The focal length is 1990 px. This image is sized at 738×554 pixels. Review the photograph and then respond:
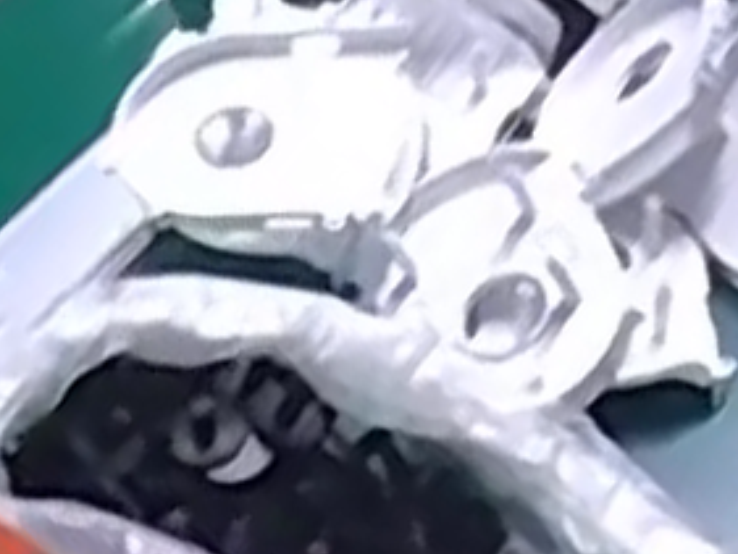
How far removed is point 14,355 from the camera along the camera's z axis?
46.7 centimetres

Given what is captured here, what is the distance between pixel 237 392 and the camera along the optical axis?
503 mm

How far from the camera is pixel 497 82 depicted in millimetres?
597

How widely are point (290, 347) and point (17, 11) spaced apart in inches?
9.82

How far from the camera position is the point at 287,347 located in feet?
1.60

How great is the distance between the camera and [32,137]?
0.71m

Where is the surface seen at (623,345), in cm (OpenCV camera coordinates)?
(6.5, 1.7, 50.2)

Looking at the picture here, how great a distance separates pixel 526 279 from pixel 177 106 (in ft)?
0.38

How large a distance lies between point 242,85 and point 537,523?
0.16 metres

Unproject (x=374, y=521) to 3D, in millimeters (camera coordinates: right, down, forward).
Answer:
(1, 60, 489)

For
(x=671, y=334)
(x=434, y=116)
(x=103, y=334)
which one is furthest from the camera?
(x=434, y=116)

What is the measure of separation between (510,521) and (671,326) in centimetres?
7.6

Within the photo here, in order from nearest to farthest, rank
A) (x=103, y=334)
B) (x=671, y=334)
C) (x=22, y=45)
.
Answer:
1. (x=103, y=334)
2. (x=671, y=334)
3. (x=22, y=45)

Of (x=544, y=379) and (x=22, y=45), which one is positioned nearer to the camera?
(x=544, y=379)

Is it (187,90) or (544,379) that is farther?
(187,90)

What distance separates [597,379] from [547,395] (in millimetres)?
14

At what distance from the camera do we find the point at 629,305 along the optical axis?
1.669 ft

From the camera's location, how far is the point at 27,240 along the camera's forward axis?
21.80 inches

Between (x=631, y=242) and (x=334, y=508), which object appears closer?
(x=334, y=508)

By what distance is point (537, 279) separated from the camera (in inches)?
20.30

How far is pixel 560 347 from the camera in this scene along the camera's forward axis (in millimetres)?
504

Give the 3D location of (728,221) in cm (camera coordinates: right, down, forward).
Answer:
(9.9, -1.5, 54.5)

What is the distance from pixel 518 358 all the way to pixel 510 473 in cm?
3.3
